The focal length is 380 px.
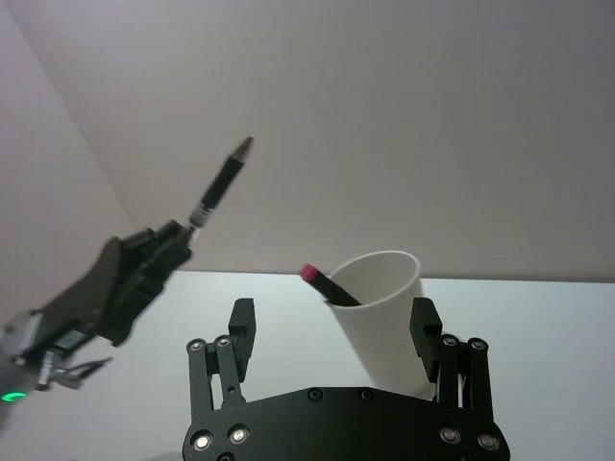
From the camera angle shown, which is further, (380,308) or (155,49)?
(155,49)

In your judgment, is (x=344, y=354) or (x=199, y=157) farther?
(x=199, y=157)

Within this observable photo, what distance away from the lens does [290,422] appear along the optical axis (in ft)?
0.378

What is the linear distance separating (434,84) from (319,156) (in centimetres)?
17.9

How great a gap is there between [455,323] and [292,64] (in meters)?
0.358

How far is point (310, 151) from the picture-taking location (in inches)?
20.26

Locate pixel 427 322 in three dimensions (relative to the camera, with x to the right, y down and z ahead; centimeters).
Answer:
(5.0, 3.9, 16.1)

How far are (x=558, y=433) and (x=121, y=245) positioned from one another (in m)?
0.343

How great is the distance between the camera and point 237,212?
0.682 m

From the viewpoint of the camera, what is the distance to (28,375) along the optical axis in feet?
0.829

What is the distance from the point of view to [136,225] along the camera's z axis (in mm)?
962

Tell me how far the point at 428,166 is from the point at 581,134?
14.5cm

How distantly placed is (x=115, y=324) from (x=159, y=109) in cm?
51.7

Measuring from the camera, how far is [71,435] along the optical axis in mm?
495

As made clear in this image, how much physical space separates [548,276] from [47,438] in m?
0.671

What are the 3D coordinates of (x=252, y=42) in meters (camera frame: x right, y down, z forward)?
(-0.073, -0.240, 0.480)

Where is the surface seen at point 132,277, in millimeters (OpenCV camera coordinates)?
(-122, 32, 258)

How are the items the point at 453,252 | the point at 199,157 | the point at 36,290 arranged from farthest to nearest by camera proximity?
the point at 36,290 → the point at 199,157 → the point at 453,252

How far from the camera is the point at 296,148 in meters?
0.527

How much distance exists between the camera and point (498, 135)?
370mm

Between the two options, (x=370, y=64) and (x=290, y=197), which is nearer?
(x=370, y=64)

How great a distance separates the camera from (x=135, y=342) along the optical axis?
65.9 centimetres

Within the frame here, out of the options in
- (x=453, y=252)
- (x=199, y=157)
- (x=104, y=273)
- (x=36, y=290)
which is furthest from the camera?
(x=36, y=290)
